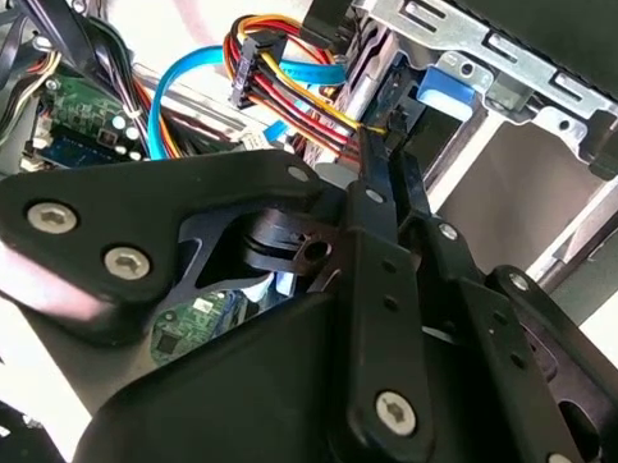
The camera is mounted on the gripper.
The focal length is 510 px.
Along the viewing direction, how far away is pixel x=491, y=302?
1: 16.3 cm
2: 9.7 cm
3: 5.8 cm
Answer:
2: 9.7 cm
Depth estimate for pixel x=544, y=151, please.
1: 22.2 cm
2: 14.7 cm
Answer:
1: 22.2 cm
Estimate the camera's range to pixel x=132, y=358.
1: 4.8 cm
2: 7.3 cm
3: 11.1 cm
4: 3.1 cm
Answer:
2: 7.3 cm
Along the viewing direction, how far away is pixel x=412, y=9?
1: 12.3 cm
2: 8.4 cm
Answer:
1: 12.3 cm
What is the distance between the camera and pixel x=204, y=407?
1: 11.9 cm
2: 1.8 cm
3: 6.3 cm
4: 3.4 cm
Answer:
3: 6.3 cm
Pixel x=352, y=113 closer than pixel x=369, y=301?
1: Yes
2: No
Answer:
2: No
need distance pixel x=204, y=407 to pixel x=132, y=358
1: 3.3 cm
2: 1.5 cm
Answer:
2: 1.5 cm
